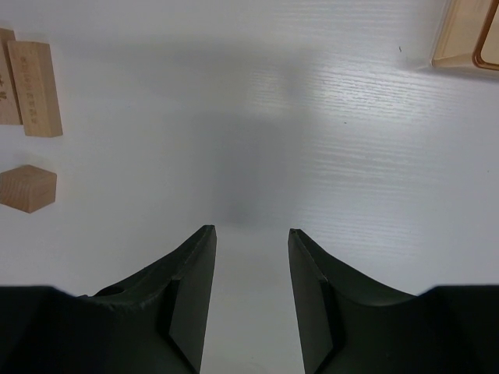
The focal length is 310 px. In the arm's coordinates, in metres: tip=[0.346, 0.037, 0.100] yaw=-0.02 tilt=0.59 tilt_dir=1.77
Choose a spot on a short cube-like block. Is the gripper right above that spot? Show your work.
Short cube-like block: pixel (26, 186)
Going straight down, the gripper lands at: (270, 178)
Gap right in the image ≈ -0.205 m
Gap up in the image ≈ -0.006 m
Image right, in the arm's axes = (cos(yaw), sin(yaw)) = (cos(-0.02), sin(-0.02)) = (1.000, -0.020)
Image up, in the arm's axes = (-sin(yaw), cos(yaw)) = (0.020, 1.000)
Move = gap right × image right + gap up × image up = -0.205 × (1.000, -0.020) + (-0.006) × (0.020, 1.000) = (-0.205, -0.002) m
Target = tip + move = (0.346, 0.037) + (-0.205, -0.002) = (0.141, 0.035) m
Distance to move = √((-0.205)² + (-0.002)²) = 0.205 m
Lined up (within 0.02 m)? 0.205 ≥ 0.02, so no
